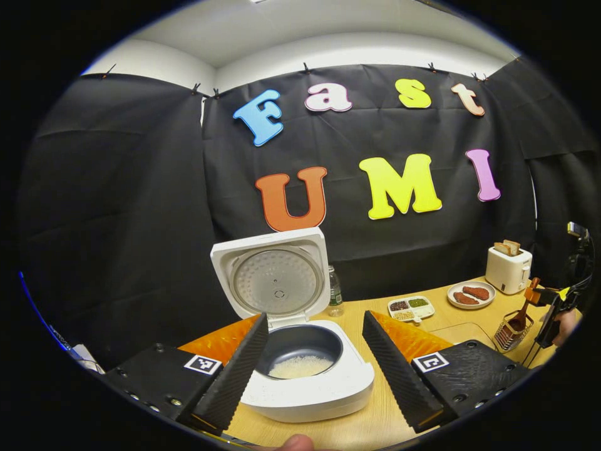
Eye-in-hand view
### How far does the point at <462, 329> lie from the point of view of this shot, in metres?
roughly 0.333 metres

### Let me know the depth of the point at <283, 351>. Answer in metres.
roughly 0.384 metres

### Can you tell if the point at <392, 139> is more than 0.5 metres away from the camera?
yes

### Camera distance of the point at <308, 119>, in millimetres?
roughly 795 millimetres

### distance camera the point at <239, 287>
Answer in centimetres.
roughly 38.7 centimetres

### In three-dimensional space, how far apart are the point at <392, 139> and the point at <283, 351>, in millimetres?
roughly 927 millimetres

